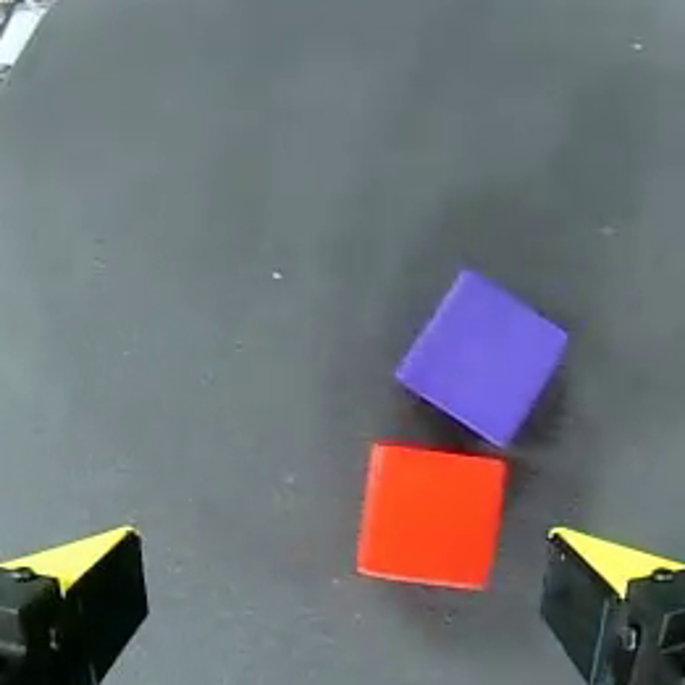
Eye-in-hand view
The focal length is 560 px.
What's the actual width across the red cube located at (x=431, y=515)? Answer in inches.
1.2 in
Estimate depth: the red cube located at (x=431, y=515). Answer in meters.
0.116 m
